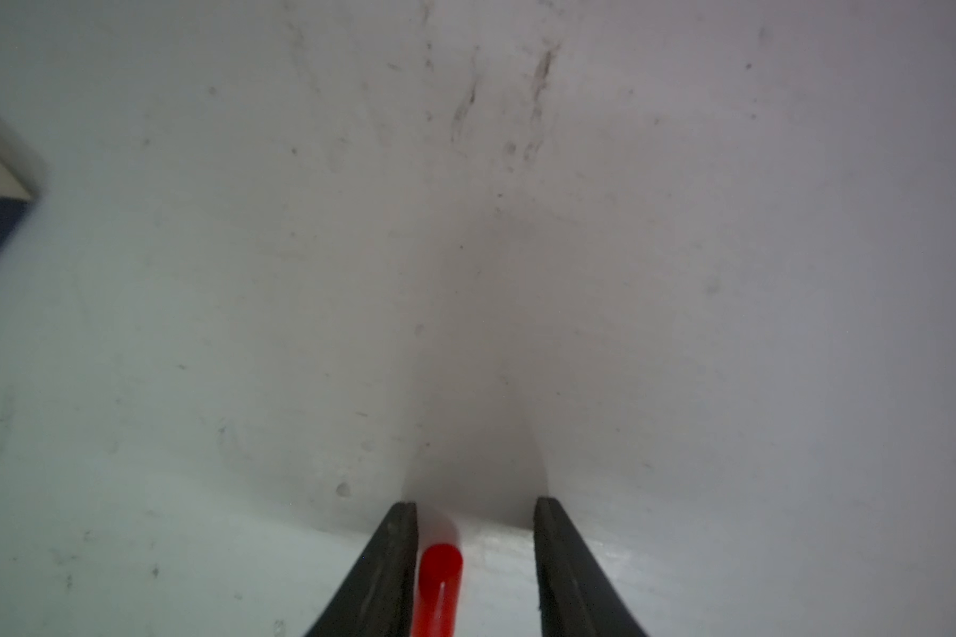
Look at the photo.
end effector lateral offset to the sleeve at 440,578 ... 1.1 cm to the left
